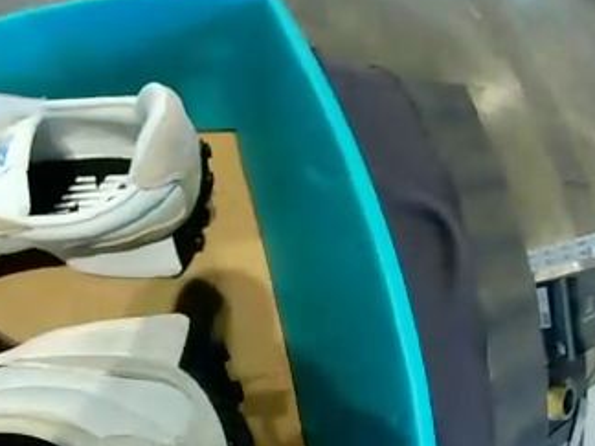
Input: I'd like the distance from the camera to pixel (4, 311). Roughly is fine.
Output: ~21 cm
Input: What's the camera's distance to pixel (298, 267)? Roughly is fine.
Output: ~24 cm
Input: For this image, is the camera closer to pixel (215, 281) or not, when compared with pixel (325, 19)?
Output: yes
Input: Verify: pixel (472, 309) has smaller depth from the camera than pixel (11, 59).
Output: no
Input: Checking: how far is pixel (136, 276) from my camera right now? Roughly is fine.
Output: ~25 cm
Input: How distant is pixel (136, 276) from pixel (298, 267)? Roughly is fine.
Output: ~11 cm
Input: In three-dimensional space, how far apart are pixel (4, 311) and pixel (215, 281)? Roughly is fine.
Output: ~16 cm
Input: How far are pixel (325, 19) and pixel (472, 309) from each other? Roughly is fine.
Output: ~159 cm
